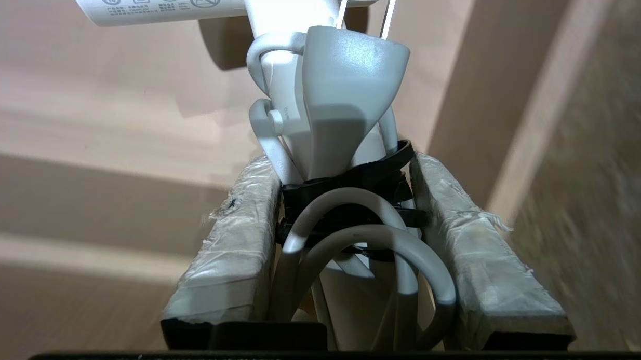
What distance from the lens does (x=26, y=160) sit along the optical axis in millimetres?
299

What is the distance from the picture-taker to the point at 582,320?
10.26 inches

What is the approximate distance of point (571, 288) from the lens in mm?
274

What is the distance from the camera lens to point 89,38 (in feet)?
0.89

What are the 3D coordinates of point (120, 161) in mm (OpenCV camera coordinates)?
(-185, -17, 307)

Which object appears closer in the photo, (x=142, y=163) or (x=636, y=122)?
(x=636, y=122)

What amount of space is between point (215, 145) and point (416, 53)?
0.20 m

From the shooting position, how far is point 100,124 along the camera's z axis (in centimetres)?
29.5

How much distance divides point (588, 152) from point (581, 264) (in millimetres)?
92

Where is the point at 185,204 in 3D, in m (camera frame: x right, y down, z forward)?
(-0.125, 0.023, 0.307)

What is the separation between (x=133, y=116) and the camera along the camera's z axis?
294 millimetres

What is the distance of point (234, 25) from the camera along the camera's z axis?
0.901 feet

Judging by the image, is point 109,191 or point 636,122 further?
point 109,191

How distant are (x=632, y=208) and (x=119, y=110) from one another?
41.1 centimetres

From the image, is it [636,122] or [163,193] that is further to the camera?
[163,193]

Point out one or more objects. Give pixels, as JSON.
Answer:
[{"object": "white cord", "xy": [370, 234]}]

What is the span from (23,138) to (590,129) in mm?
491

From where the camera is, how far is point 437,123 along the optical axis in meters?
0.30
